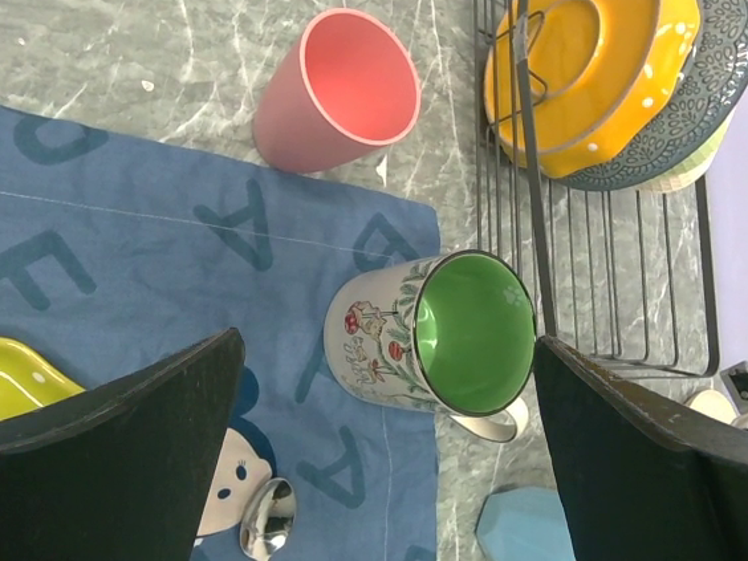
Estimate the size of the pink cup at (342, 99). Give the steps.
Actual size ≈ 11.0 cm
Edges: (292, 171), (391, 31)
Size in pixels = sqrt((391 - 292)^2 + (171 - 31)^2) = 171 px
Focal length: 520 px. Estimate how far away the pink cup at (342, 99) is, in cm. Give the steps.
Distance from the camera = focal length * actual size / size in pixels = 520 * 11.0 / 171 = 33.5 cm
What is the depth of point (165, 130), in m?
0.323
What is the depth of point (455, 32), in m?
0.491
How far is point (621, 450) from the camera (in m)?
0.088
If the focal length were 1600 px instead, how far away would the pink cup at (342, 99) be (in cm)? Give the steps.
Distance from the camera = focal length * actual size / size in pixels = 1600 * 11.0 / 171 = 102.9 cm
